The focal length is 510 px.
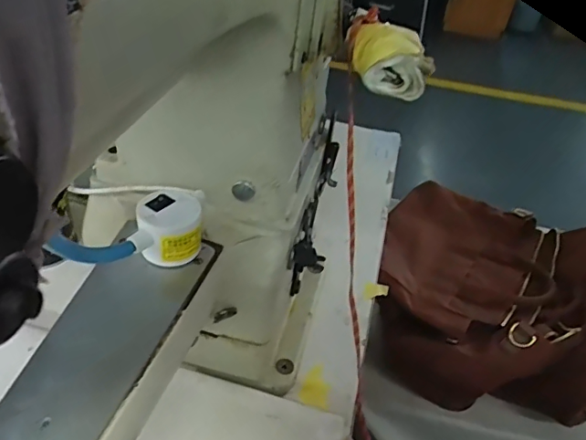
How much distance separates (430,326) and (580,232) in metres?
0.283

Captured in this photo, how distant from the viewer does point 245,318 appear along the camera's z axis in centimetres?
36.0

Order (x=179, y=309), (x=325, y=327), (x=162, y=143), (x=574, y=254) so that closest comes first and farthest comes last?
(x=179, y=309) < (x=162, y=143) < (x=325, y=327) < (x=574, y=254)

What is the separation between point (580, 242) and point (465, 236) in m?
0.156

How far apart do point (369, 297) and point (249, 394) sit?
0.173m

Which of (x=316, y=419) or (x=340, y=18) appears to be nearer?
(x=340, y=18)

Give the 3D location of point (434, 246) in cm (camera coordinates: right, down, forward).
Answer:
(20.9, 3.8, 74.9)

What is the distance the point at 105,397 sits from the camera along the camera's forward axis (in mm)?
233

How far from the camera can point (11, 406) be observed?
0.734 feet

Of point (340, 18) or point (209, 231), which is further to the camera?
point (209, 231)

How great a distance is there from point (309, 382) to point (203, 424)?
0.106 m

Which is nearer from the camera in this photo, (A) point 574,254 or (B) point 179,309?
(B) point 179,309

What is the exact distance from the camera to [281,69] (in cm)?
27.2

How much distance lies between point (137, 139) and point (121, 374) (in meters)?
0.151

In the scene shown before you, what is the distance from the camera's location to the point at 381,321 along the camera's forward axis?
26.89 inches

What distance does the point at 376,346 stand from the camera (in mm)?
684

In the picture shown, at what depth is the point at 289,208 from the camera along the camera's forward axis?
34.2 centimetres

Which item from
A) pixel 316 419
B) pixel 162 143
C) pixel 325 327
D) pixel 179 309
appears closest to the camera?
pixel 179 309

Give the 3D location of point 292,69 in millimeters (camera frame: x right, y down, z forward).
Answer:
(0, -80, 273)

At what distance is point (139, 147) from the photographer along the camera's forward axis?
0.328 m

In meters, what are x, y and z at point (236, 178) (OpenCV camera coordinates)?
(-0.035, -0.026, 0.321)

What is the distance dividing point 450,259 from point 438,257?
0.017 metres

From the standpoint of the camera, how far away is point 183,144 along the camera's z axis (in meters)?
0.316
